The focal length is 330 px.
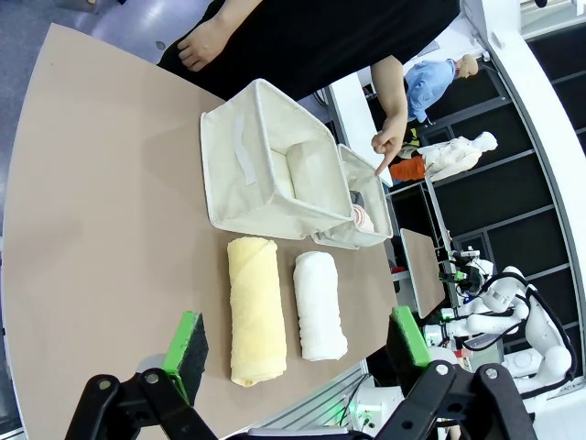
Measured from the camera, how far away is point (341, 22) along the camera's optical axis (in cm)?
59.0

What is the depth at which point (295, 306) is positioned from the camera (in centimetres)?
63.2

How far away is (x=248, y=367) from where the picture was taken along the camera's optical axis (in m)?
0.417

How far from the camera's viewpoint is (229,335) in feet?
1.539

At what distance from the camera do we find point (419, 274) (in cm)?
211.8

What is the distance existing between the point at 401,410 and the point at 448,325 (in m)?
2.165

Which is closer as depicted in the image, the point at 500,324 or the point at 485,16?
the point at 500,324

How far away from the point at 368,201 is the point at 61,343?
2.835 feet

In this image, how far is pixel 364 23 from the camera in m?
0.589

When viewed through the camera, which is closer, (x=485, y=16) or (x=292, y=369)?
(x=292, y=369)

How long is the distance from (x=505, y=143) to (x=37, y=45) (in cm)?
456.8

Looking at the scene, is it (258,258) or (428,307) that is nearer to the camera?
(258,258)

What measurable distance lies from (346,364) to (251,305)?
398 mm

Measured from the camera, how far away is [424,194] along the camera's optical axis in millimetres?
4133

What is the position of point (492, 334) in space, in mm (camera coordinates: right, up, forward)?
(1237, -673, 1718)

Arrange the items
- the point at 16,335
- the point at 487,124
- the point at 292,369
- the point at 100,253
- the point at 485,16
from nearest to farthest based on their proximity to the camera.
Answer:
the point at 16,335
the point at 100,253
the point at 292,369
the point at 485,16
the point at 487,124

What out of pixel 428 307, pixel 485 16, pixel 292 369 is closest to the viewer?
pixel 292 369

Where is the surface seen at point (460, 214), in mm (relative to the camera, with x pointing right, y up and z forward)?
(2143, 140, 3867)

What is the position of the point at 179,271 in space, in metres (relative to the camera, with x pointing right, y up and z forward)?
(-0.152, -0.064, 0.432)

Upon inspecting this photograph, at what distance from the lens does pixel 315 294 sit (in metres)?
0.602

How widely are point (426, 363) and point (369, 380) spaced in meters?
1.153

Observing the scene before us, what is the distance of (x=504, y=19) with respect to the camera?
9.636 ft

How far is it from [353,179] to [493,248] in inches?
138.89
